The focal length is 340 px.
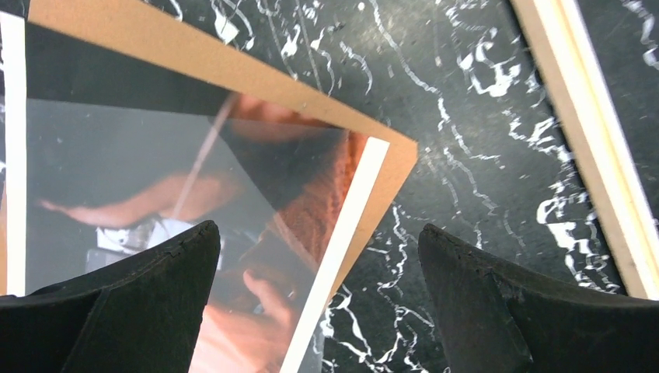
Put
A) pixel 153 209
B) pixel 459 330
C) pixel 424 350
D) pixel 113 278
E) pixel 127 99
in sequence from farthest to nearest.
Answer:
1. pixel 424 350
2. pixel 153 209
3. pixel 127 99
4. pixel 459 330
5. pixel 113 278

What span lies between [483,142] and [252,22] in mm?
190

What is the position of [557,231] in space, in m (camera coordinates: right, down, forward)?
(0.190, 0.034, 0.269)

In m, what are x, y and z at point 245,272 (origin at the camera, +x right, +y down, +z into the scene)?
(-0.070, 0.074, 0.302)

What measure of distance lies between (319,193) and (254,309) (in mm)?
134

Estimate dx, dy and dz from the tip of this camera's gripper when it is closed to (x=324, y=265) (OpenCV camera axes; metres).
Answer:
(0.003, 0.048, 0.143)

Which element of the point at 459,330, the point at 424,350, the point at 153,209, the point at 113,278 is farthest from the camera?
the point at 424,350

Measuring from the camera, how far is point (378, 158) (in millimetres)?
256

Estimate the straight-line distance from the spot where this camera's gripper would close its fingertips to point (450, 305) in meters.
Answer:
0.062

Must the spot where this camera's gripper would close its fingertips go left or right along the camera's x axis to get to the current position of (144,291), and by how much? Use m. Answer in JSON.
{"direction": "left", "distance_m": 0.044}

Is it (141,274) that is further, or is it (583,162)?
(583,162)

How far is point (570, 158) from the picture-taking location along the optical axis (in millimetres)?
249

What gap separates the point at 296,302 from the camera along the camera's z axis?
12.16 inches

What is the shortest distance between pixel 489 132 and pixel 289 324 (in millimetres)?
241

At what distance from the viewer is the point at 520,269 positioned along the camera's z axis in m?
0.091

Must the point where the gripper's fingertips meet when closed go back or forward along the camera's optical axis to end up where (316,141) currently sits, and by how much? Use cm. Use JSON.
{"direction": "forward", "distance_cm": 10.7}

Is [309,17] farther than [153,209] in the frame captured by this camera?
No

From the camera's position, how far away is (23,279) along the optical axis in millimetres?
326

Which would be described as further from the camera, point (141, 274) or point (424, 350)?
point (424, 350)

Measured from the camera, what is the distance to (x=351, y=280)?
30.0 centimetres

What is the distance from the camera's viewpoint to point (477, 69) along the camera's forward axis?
23.4 cm

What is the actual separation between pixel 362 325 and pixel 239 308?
0.384ft

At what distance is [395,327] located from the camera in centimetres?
31.3

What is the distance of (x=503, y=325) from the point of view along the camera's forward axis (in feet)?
0.262

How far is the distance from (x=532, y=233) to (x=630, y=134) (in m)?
0.097

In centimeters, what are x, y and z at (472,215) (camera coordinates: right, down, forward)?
(12.0, 2.1, 27.0)

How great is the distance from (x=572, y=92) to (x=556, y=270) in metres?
0.148
